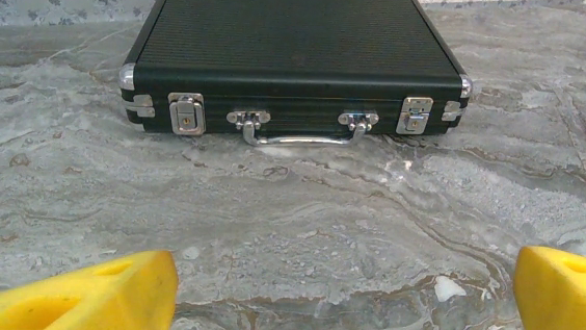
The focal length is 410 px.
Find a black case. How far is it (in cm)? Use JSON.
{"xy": [292, 40], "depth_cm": 37.9}
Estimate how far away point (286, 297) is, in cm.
26.4
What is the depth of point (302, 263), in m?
0.284
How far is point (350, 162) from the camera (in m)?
0.363
